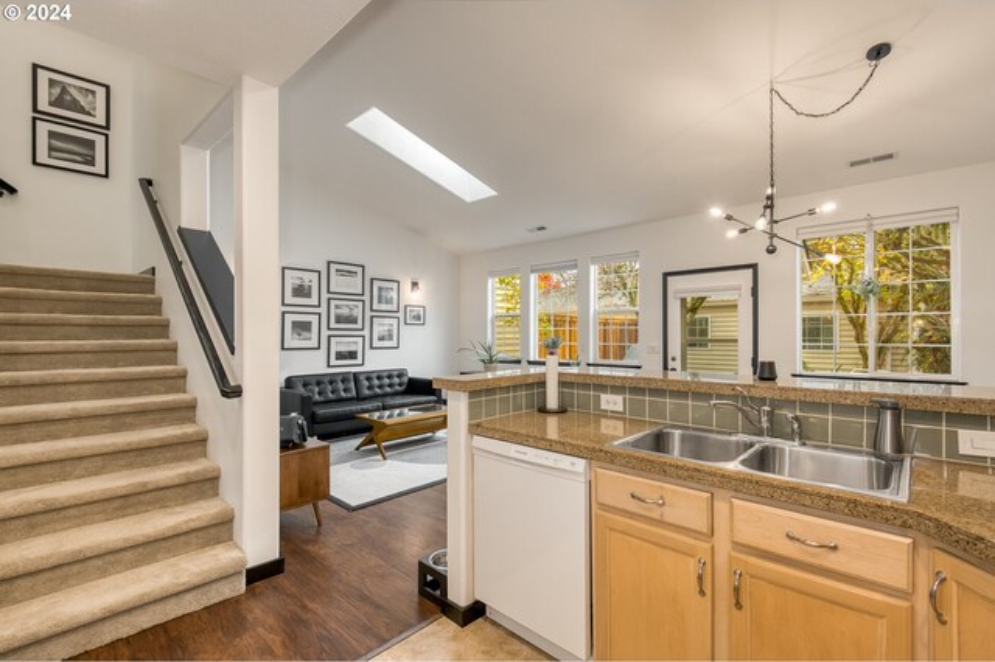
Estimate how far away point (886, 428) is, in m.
1.52
